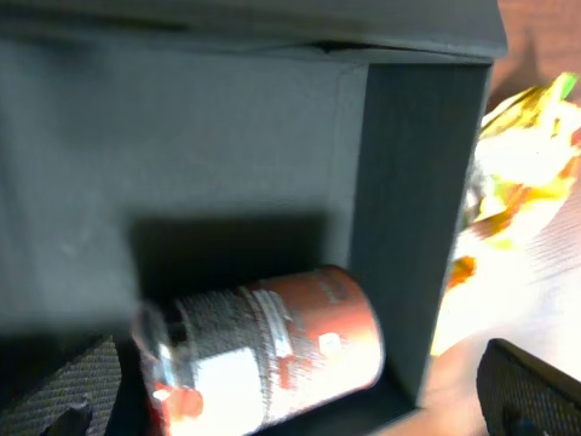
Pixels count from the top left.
### Depth of the spot at pixel 488,253 from the viewer?
Options: 0.156 meters | 1.415 meters | 0.679 meters | 0.326 meters
0.326 meters

### I need the actual distance from the spot at pixel 450,246 to the spot at pixel 282,41, not the on-screen one.
Options: 0.194 meters | 0.119 meters
0.119 meters

### If I'm looking through this camera, how far away is the spot at pixel 30,175?
Options: 0.073 meters | 0.337 meters | 0.157 meters
0.157 meters

### what is distance of the spot at pixel 485,78 to the camera
Options: 0.045 meters | 0.083 meters | 0.151 meters
0.151 meters

### the spot at pixel 282,41 or the spot at pixel 450,246 nearer to camera
Options: the spot at pixel 282,41 | the spot at pixel 450,246
the spot at pixel 282,41

### Give me the depth of the spot at pixel 115,75.
Options: 0.039 meters | 0.079 meters | 0.020 meters | 0.159 meters
0.159 meters

### What distance is the spot at pixel 416,86 from the camera at?
Options: 0.184 meters | 0.726 meters | 0.365 meters
0.184 meters

